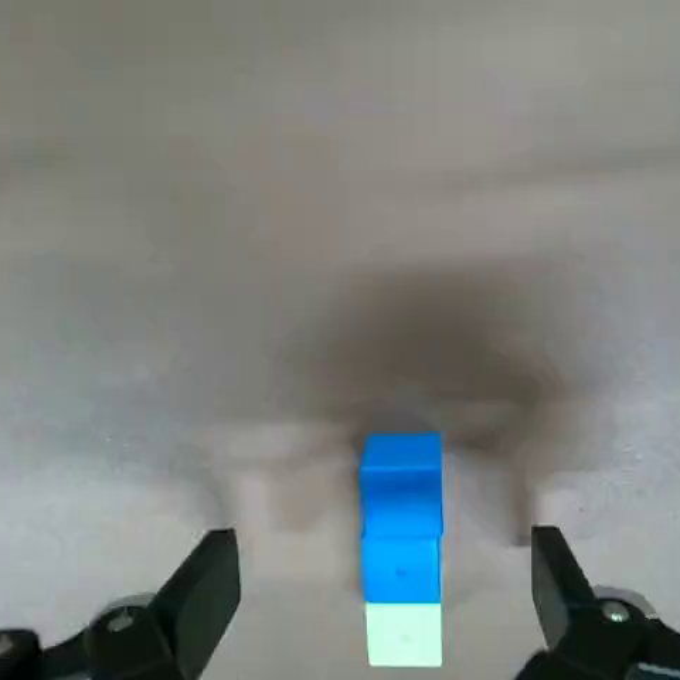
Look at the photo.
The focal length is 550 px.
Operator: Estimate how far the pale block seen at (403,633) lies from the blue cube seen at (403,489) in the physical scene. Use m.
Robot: 0.039 m
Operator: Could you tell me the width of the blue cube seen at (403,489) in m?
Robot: 0.019 m
